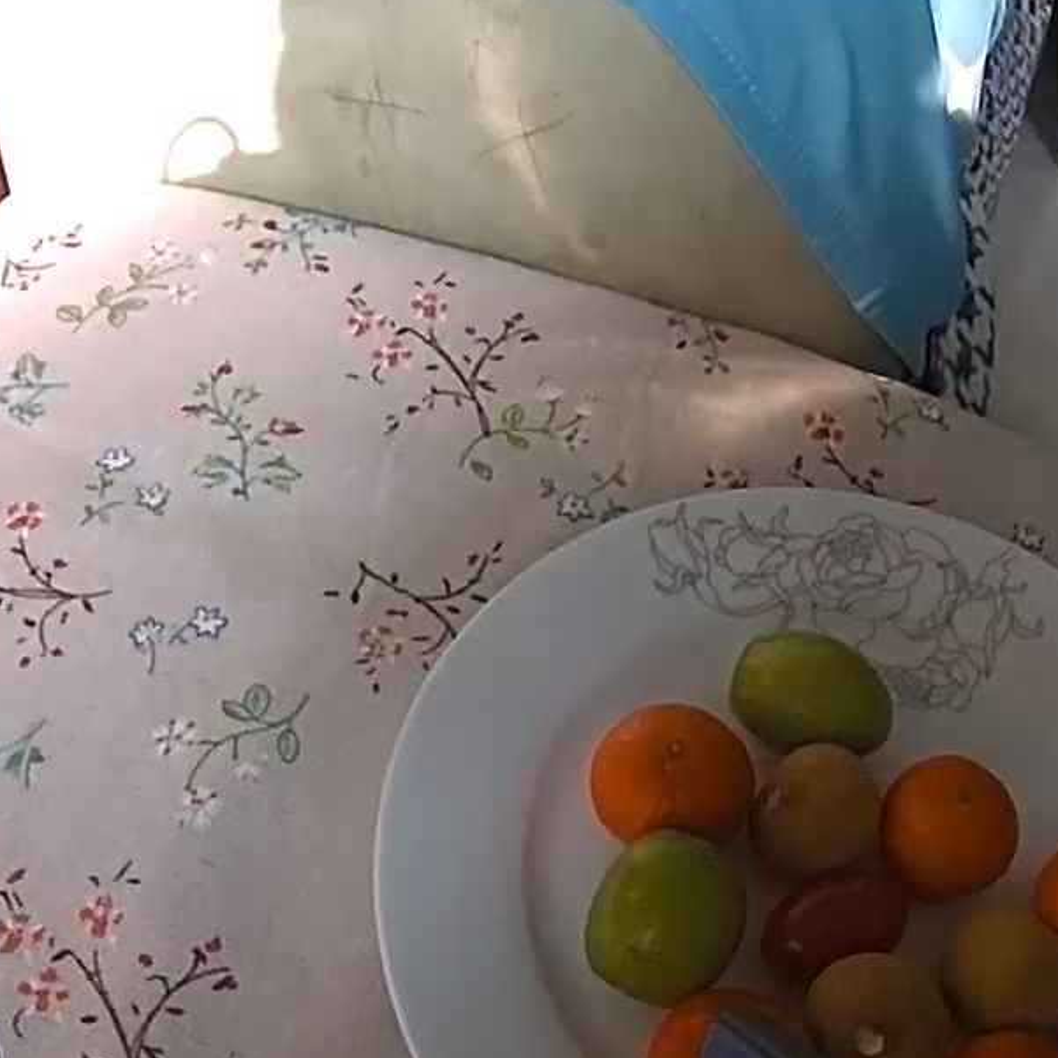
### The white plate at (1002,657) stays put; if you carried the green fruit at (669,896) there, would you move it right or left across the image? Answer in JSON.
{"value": "right"}

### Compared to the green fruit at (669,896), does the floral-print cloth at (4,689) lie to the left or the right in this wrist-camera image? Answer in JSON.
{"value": "left"}

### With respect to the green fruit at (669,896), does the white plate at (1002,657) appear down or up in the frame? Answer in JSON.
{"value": "up"}

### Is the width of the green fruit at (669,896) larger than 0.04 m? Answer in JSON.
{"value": false}

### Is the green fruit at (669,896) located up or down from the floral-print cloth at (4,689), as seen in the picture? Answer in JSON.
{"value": "down"}

